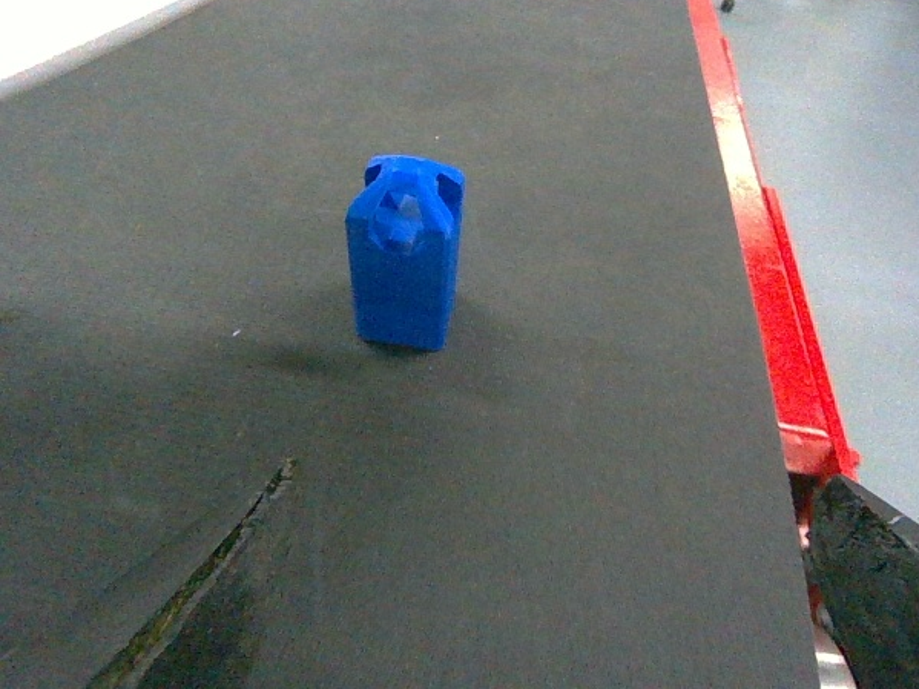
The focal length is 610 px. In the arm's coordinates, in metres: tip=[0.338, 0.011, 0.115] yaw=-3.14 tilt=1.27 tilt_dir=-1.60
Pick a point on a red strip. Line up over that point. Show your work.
Red strip: at (760, 244)
Going straight down, the gripper lands: below the image
Offset right in the image ≈ 0.182 m
Offset up in the image ≈ 0.283 m
Image right, in the arm's axes = (cos(yaw), sin(yaw)) = (cos(-3.14), sin(-3.14)) = (-1.000, -0.002)
Image up, in the arm's axes = (-sin(yaw), cos(yaw)) = (0.002, -1.000)
Move = offset right * image right + offset up * image up = 0.182 * (-1.000, -0.002) + 0.283 * (0.002, -1.000) = (-0.181, -0.283) m
New position = tip + move = (0.338, 0.011) + (-0.181, -0.283) = (0.157, -0.272) m
Length of the move = sqrt((-0.181)^2 + (-0.283)^2) = 0.336 m
Lined up before moving (within 0.02 m)? 0.336 >= 0.02, so no
